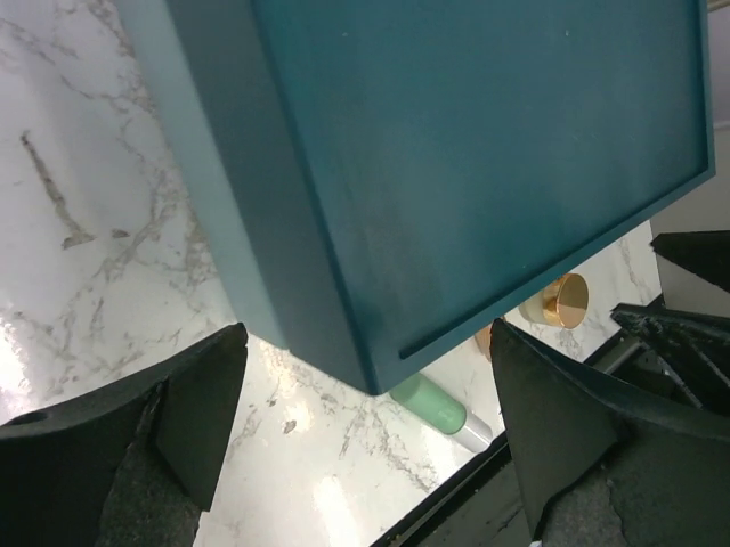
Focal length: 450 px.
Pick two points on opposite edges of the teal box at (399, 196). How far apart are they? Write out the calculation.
Actual span ~ 31.1 cm
Opposite edges: (192, 196), (679, 196)
Span in the image = 679 - 192 = 487 px
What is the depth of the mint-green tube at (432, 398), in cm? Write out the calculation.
Actual span ~ 3.0 cm
Opposite edges: (420, 418), (440, 387)
Span in the image = sqrt((440 - 420)**2 + (418 - 387)**2) = 37 px
Distance from the camera = focal length * actual span / span in the image = 450 * 3.0 / 37 = 36.5 cm
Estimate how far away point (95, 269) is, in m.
0.250
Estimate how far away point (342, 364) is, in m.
0.175
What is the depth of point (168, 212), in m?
0.270
